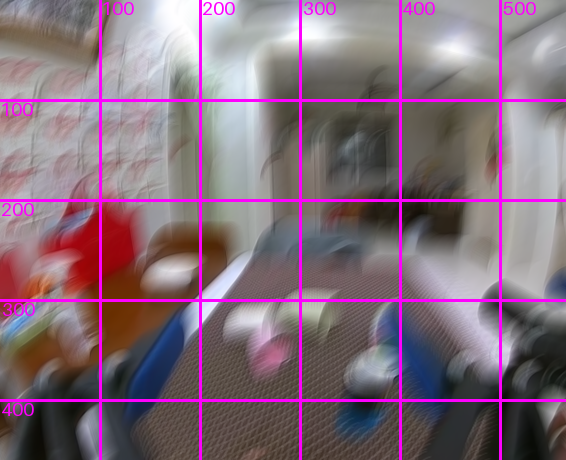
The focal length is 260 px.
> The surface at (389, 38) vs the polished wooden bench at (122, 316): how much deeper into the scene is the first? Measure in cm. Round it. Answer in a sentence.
The surface at (389, 38) sits deeper in the scene than the polished wooden bench at (122, 316), by 145 cm.
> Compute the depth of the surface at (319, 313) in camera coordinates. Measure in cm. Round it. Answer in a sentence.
Measured from the camera, the surface at (319, 313) is 50 cm away.
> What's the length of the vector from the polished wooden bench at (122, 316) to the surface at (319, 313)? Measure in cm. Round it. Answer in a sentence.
The Euclidean distance from the polished wooden bench at (122, 316) to the surface at (319, 313) measures 51 cm.
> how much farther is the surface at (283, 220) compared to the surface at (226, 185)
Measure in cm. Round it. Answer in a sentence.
The depth gap between the surface at (226, 185) and the farther surface at (283, 220) is 167 cm.
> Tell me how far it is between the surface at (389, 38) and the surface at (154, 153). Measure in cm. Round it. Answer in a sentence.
The distance from the surface at (389, 38) to the surface at (154, 153) is 254 cm.
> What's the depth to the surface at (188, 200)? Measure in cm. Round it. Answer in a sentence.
The depth of the surface at (188, 200) is 250 cm.
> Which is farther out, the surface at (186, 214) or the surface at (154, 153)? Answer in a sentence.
Depth comparison of the surface at (186, 214) and the surface at (154, 153): the farther is the surface at (186, 214).
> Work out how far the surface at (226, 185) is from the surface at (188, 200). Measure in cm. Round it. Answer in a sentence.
The surface at (226, 185) and the surface at (188, 200) are 42 cm apart.
